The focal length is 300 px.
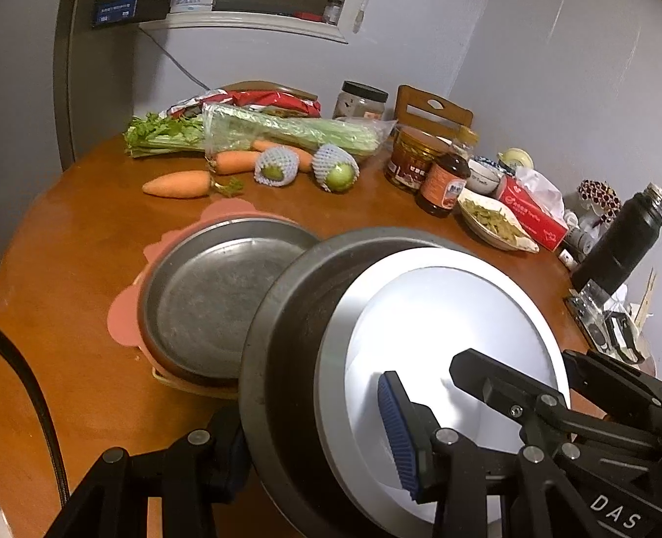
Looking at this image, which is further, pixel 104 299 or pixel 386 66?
pixel 386 66

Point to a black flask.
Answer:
(623,239)

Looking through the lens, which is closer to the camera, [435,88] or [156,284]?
[156,284]

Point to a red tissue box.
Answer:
(532, 209)

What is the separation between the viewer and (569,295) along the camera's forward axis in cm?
44.0

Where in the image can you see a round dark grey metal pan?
(290, 332)

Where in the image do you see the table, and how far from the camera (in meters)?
[84,234], 0.247 meters

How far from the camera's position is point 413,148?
45.7 centimetres

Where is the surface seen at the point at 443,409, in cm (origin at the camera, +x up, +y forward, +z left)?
(-6.4, 12.2, -5.3)

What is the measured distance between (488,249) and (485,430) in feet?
1.300

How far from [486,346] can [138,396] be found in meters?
0.213

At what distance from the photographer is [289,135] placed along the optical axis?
404 millimetres

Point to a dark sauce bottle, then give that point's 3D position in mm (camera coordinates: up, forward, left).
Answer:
(442, 185), at (131, 426, -169)

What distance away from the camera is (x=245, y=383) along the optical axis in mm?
85

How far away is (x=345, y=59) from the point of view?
1.156m

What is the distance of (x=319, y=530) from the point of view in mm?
60

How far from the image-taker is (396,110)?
1.162 m

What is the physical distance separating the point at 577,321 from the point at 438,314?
0.456m

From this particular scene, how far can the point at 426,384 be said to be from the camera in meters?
0.125

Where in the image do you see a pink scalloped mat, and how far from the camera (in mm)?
[126,312], 166 mm

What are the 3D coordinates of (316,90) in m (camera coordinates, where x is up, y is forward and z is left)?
(0.850, 1.247, 0.064)

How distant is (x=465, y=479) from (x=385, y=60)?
5.156 ft

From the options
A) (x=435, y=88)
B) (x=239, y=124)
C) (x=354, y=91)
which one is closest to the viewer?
(x=239, y=124)
